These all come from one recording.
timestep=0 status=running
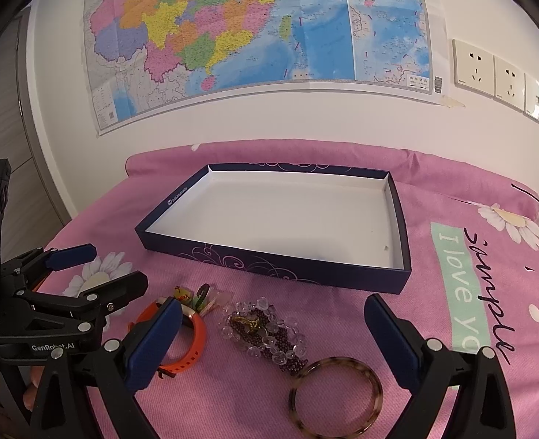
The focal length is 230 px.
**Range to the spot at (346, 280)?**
approximately 174 mm

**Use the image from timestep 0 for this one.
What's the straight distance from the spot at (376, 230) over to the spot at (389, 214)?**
approximately 35 mm

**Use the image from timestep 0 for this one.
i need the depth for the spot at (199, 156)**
approximately 467 mm

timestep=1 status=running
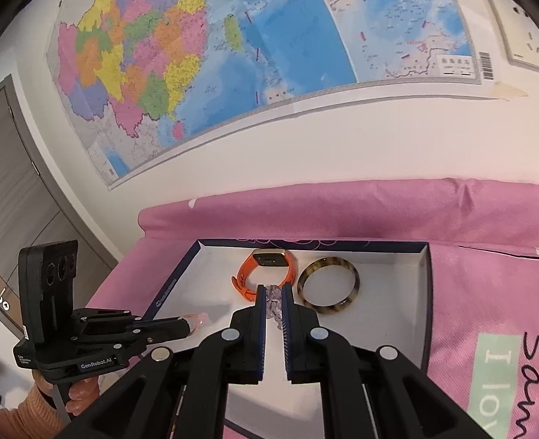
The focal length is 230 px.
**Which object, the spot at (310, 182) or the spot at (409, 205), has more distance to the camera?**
the spot at (310, 182)

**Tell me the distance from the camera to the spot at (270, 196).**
approximately 320 mm

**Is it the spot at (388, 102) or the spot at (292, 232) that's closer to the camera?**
the spot at (388, 102)

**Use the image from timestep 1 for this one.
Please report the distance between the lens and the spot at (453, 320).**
approximately 124 mm

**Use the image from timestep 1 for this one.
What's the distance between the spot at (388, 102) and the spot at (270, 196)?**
approximately 201 mm

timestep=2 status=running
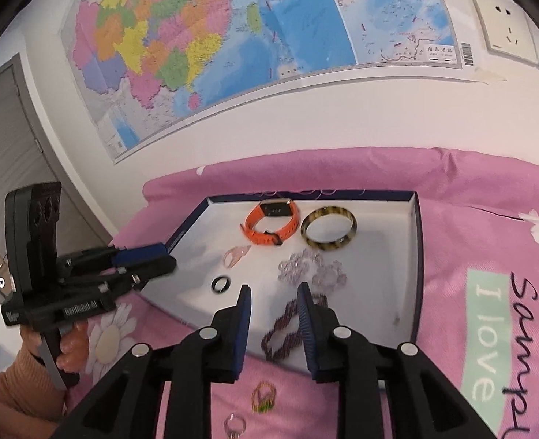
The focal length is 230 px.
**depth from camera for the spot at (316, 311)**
approximately 91 mm

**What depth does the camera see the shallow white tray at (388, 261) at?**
approximately 183 mm

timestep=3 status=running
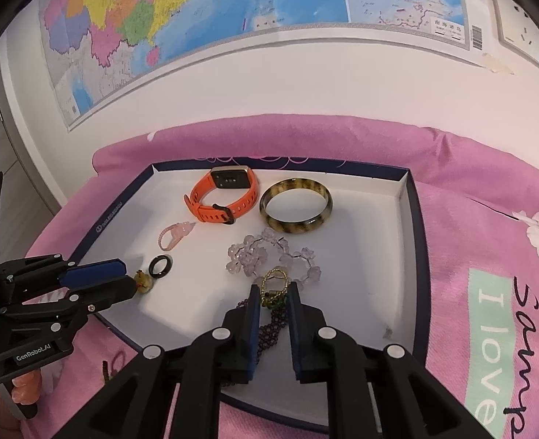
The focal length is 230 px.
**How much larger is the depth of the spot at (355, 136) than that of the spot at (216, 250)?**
approximately 50 mm

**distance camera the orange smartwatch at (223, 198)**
approximately 221 mm

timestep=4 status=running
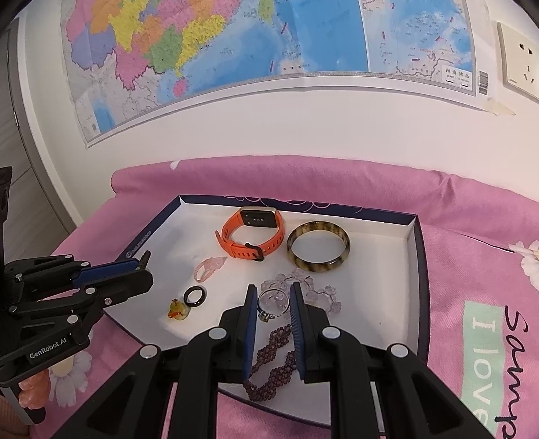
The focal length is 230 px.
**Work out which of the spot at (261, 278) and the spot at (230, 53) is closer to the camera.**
the spot at (261, 278)

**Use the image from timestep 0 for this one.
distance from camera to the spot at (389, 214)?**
approximately 249 mm

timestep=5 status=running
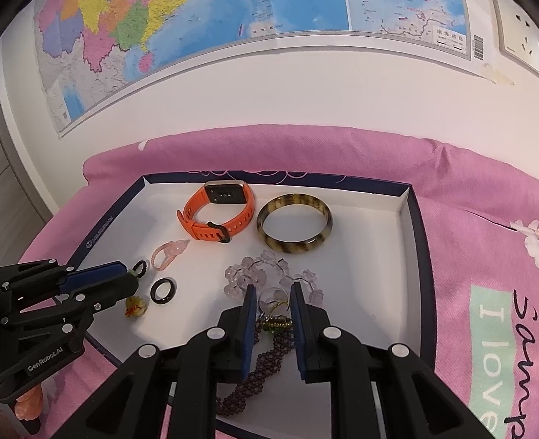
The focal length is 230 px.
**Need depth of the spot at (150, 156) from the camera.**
approximately 331 mm

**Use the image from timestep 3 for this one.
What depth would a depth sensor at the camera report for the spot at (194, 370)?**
approximately 56 mm

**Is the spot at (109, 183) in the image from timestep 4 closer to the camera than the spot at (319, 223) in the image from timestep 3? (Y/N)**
N

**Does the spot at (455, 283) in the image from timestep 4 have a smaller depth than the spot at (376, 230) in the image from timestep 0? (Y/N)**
Y

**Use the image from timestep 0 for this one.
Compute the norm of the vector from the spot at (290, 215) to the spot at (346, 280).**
approximately 121 mm

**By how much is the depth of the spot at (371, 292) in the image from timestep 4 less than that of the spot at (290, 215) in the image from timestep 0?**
109 mm

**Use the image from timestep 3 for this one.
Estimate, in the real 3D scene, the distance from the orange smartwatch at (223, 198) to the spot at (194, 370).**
approximately 180 mm

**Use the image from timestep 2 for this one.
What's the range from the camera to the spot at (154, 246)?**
approximately 205 mm

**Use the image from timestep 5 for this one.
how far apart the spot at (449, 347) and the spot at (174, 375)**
approximately 153 mm

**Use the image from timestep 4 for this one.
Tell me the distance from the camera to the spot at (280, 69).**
approximately 236 mm

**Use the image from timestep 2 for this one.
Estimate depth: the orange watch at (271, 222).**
approximately 285 mm

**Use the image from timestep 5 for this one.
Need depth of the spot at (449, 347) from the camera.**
approximately 89 mm

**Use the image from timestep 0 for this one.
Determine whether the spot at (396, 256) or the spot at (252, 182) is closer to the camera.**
the spot at (396, 256)

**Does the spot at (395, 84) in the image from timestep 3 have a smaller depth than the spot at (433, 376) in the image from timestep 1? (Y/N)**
N

